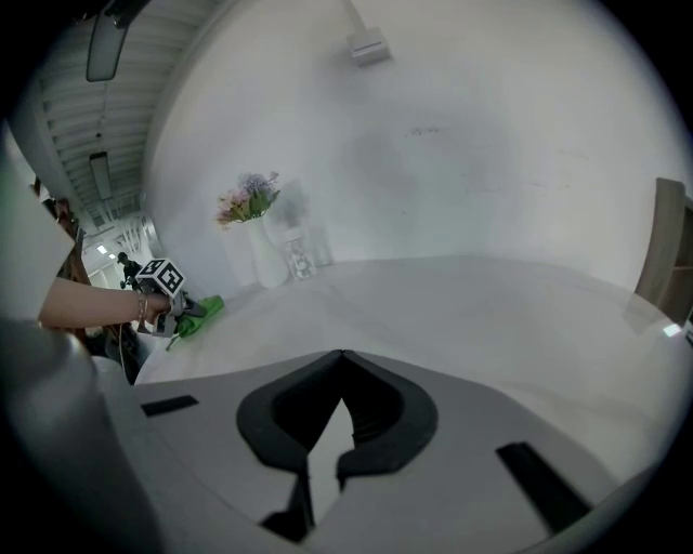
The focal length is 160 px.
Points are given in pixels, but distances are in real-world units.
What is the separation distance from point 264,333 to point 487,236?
0.540 metres

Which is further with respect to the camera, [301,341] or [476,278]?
[476,278]

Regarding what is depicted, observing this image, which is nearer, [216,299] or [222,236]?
[216,299]

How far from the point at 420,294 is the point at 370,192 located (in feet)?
0.938

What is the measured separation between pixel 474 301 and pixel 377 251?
287 mm

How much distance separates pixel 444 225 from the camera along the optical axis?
0.359 metres

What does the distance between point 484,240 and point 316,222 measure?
0.473m

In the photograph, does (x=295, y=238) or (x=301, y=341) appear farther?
(x=295, y=238)

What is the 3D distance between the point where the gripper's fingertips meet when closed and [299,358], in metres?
0.136

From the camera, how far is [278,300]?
383mm

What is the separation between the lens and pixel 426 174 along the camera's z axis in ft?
1.074

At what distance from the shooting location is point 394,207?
0.390 meters

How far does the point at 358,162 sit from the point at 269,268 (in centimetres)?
37.2

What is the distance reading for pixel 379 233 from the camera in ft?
1.430

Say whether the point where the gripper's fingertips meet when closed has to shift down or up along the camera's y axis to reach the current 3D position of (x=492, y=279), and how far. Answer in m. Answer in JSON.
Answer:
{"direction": "up", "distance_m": 0.039}

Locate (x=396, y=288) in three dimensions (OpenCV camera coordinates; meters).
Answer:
(0.105, 0.032, 0.316)

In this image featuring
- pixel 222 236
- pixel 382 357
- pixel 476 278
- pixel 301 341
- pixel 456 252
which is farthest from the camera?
pixel 222 236

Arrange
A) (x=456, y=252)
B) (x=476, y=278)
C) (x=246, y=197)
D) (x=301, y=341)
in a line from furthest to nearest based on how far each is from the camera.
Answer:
(x=456, y=252) > (x=246, y=197) > (x=476, y=278) > (x=301, y=341)

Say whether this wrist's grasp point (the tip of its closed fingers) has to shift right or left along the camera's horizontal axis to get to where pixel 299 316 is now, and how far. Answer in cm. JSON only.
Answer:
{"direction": "left", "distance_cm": 7.9}

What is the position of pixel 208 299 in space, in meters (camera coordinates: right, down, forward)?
(-0.406, 0.080, 0.405)

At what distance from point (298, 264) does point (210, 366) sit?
30.5 centimetres

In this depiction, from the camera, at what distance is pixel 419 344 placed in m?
0.187

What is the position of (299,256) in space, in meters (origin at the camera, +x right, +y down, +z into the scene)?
(-0.119, -0.041, 0.425)

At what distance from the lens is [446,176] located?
310 millimetres

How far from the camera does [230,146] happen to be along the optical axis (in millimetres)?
490

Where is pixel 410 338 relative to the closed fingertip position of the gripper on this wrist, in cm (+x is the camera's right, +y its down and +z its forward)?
(9.6, 3.5, 9.4)

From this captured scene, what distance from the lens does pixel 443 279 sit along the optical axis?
29.9cm
